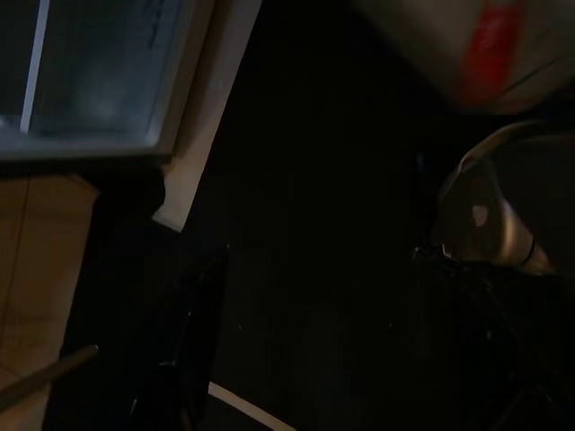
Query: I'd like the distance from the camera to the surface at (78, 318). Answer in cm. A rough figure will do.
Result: 87cm.
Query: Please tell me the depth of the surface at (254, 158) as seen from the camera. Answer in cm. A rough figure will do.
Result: 66cm.
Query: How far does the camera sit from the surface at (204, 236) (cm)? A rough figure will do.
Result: 72cm.
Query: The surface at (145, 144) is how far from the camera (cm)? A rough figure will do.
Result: 61cm.
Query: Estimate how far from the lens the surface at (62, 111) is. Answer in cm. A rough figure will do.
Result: 46cm.
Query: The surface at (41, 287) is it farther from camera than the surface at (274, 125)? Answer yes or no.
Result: Yes.
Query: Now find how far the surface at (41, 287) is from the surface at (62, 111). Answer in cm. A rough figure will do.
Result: 61cm.
